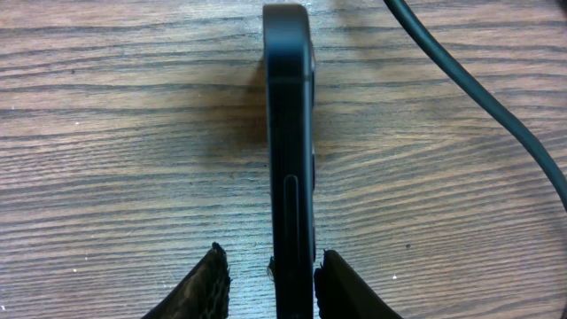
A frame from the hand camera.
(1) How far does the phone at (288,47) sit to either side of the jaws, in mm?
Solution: 2 mm to the right
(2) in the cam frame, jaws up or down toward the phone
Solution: up
